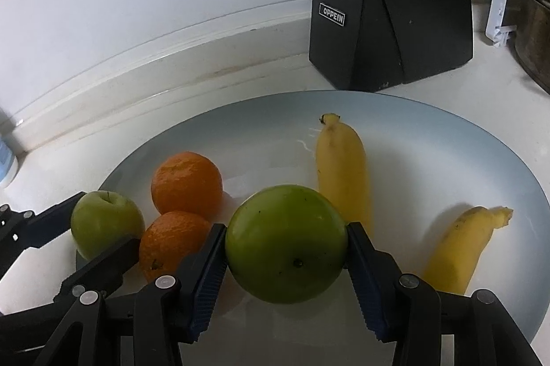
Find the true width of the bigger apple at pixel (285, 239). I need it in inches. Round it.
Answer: ~2 inches
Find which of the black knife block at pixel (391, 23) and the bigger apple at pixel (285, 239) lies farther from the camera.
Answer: the black knife block
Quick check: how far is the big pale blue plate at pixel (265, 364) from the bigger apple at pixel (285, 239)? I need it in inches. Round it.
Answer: ~3 inches
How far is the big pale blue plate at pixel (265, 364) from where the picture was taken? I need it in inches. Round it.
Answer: ~4 inches
